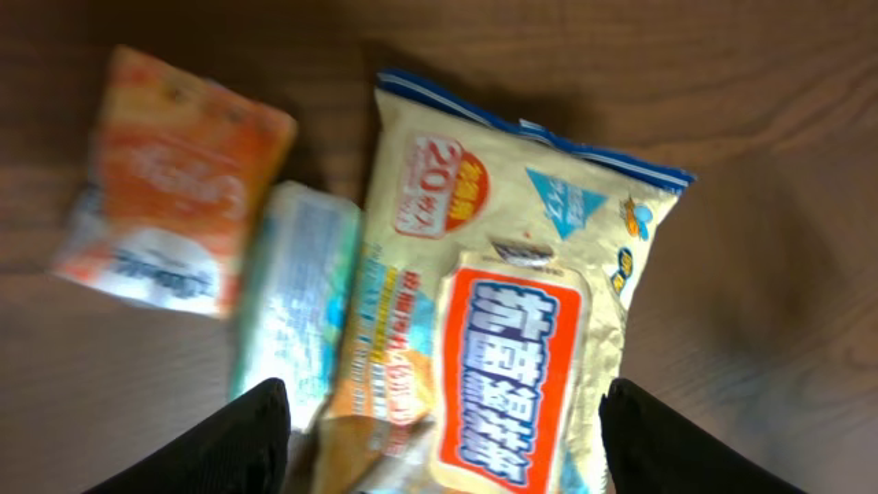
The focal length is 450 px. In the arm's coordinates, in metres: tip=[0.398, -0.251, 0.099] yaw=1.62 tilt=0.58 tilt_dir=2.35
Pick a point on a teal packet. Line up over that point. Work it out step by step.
Teal packet: pixel (297, 288)
Going straight down, the gripper lands at: (347, 322)
Gap right in the image: about -0.018 m
Gap up in the image: about 0.015 m
Image right, in the arm's axes = (cos(yaw), sin(yaw)) = (cos(1.62), sin(1.62)) = (-0.049, 0.999)
Image up, in the arm's axes = (-sin(yaw), cos(yaw)) = (-0.999, -0.049)
Move = gap right * image right + gap up * image up = -0.018 * (-0.049, 0.999) + 0.015 * (-0.999, -0.049) = (-0.014, -0.019) m
Target = tip + move = (0.398, -0.251) + (-0.014, -0.019) = (0.384, -0.270) m
Length of the move = sqrt((-0.014)^2 + (-0.019)^2) = 0.024 m
Lined up already (within 0.02 m)? 0.024 >= 0.02, so no
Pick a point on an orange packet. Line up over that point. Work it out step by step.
Orange packet: pixel (190, 144)
Going straight down, the gripper lands at: (347, 322)
Gap right in the image: about -0.049 m
Gap up in the image: about 0.061 m
Image right, in the arm's axes = (cos(yaw), sin(yaw)) = (cos(1.62), sin(1.62)) = (-0.049, 0.999)
Image up, in the arm's axes = (-sin(yaw), cos(yaw)) = (-0.999, -0.049)
Move = gap right * image right + gap up * image up = -0.049 * (-0.049, 0.999) + 0.061 * (-0.999, -0.049) = (-0.059, -0.052) m
Target = tip + move = (0.398, -0.251) + (-0.059, -0.052) = (0.339, -0.303) m
Length of the move = sqrt((-0.059)^2 + (-0.052)^2) = 0.079 m
Lined up already (within 0.02 m)? 0.079 >= 0.02, so no
